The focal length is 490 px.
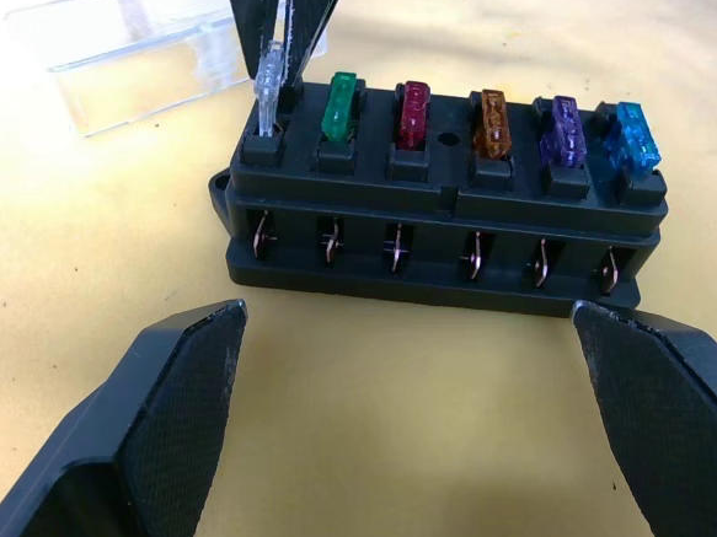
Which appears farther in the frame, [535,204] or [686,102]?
[686,102]

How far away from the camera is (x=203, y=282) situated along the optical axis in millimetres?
118

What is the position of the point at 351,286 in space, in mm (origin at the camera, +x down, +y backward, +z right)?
(4, -116, -2)

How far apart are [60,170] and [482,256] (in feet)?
0.392

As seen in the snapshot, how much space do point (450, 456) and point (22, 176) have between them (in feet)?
0.444

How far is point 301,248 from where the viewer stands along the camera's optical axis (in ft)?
0.382

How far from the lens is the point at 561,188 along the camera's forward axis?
104 mm

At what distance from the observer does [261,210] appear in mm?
111

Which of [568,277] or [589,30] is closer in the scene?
[568,277]

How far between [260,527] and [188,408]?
0.030m

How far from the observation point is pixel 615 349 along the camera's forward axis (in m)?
0.085

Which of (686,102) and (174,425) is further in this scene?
(686,102)

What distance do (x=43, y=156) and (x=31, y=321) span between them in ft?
0.196

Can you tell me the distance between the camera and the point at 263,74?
0.110 meters

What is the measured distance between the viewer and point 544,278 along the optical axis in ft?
0.372

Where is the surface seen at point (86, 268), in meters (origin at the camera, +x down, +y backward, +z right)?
(0.000, -0.118, -0.066)

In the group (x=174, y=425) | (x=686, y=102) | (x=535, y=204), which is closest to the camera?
(x=174, y=425)

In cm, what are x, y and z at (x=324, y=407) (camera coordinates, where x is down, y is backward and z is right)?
(2.9, -10.1, -0.7)

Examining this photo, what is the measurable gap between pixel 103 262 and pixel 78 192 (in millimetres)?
29

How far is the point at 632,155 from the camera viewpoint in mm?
105

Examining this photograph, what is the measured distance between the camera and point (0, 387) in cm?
9.8

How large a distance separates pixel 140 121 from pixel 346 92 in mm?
77

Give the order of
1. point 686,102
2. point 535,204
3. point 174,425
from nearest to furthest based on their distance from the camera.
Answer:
point 174,425 → point 535,204 → point 686,102
